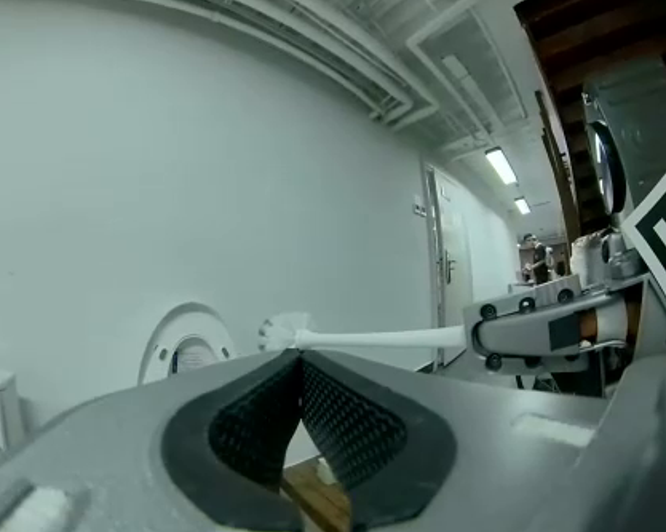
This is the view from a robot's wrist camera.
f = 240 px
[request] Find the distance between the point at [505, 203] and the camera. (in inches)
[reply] The camera is 176.1 inches from the point at [505, 203].
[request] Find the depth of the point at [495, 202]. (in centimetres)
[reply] It's about 423.0 centimetres away.
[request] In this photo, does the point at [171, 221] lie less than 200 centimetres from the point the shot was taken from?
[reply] yes
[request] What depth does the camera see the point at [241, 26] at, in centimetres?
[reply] Roughly 89.4 centimetres from the viewpoint.
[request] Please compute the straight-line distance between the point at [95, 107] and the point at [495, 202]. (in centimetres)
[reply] About 556.1 centimetres.
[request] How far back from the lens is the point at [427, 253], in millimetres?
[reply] Roughly 2158 millimetres from the viewpoint.
